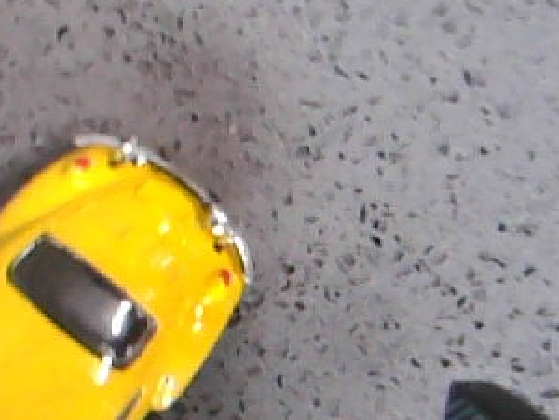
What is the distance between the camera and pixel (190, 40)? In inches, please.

About 6.8in.

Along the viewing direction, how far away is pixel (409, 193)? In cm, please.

It's 17.2cm away.

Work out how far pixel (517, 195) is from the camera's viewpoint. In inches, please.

6.7in or so.

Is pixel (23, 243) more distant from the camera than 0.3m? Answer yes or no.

no

